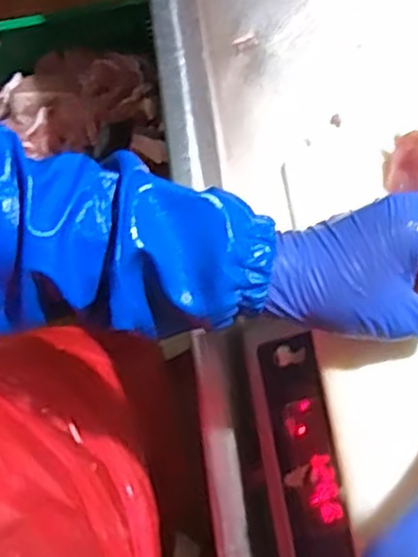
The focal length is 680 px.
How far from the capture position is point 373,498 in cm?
41.7

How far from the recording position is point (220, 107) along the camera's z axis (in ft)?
1.991

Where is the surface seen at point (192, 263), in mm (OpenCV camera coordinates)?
(-8, -9, 370)

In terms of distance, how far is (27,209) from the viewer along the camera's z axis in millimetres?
363

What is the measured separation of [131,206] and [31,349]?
11.78 inches

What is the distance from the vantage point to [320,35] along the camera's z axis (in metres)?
0.612

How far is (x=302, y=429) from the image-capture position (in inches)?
20.02

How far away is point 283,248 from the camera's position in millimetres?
384

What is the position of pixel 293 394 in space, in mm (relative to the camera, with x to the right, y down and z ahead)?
(62, 81, 511)

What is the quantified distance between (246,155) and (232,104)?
0.164ft

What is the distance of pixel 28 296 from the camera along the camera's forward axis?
384 mm

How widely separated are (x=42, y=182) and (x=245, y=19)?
335 millimetres

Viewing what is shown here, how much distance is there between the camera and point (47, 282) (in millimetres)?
391

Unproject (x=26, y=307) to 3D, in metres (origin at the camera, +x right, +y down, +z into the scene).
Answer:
(-0.099, 0.013, 0.391)

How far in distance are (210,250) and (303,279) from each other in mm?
55

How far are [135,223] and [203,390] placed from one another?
26.0 cm

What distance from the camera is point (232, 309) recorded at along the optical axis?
1.255 feet
